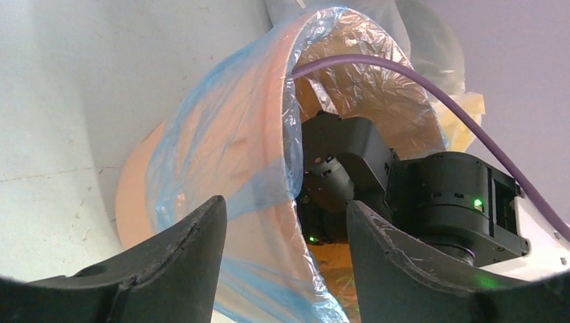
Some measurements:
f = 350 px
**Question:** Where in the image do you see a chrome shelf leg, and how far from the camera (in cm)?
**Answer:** Not in this picture.

